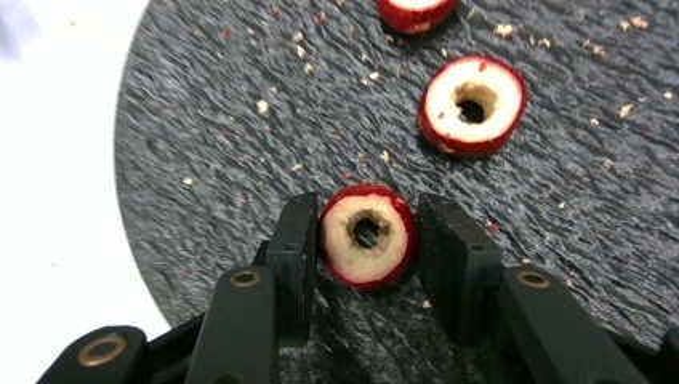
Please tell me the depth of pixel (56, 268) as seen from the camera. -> 15.4 cm from the camera.
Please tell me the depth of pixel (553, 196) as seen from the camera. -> 10.7 cm from the camera.
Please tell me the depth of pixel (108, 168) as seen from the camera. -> 15.5 cm from the camera.
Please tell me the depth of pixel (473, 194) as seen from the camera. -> 11.4 cm from the camera.
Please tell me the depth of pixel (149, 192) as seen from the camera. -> 12.6 cm from the camera.
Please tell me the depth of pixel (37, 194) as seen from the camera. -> 16.0 cm from the camera.
